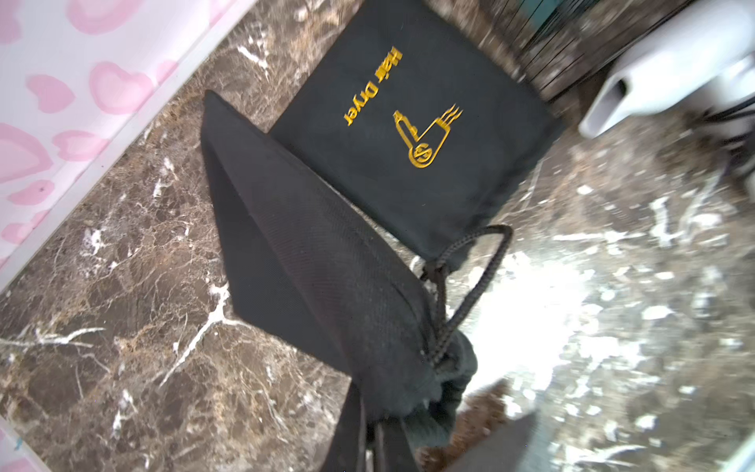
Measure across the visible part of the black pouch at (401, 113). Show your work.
Actual size ≈ 24.1 cm
Edges: (326, 54), (507, 197)
Size in the image = √((507 − 326)² + (197 − 54)²) = 231 px
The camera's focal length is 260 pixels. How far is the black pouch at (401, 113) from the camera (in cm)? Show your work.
Depth = focal length × actual size ÷ size in the image = 260 × 24.1 ÷ 231 = 27.1 cm
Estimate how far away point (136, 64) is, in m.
0.290
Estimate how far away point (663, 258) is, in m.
0.286
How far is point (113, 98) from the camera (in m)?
0.294
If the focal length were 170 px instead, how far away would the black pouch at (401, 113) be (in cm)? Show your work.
Depth = focal length × actual size ÷ size in the image = 170 × 24.1 ÷ 231 = 17.7 cm
